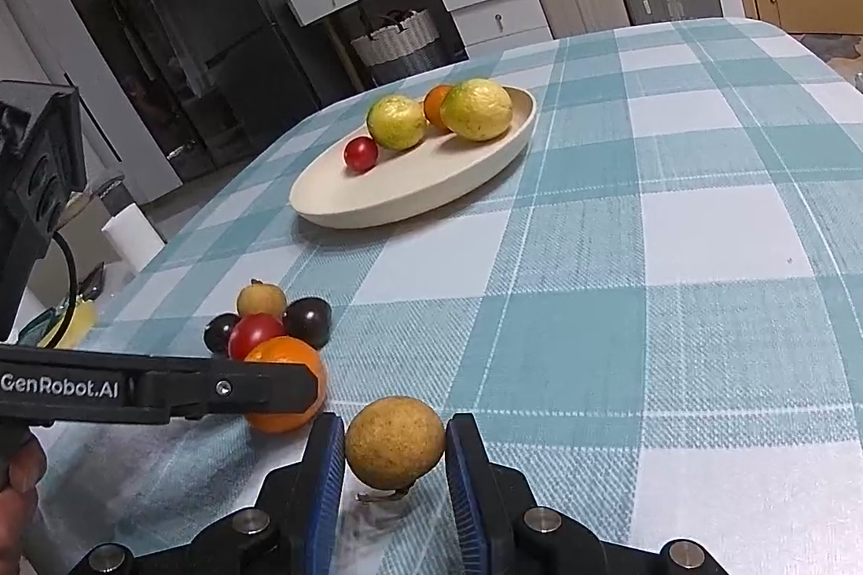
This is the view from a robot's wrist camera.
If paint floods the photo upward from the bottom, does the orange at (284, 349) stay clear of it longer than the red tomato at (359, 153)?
no

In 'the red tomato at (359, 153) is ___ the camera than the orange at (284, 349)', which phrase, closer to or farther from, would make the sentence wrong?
closer to

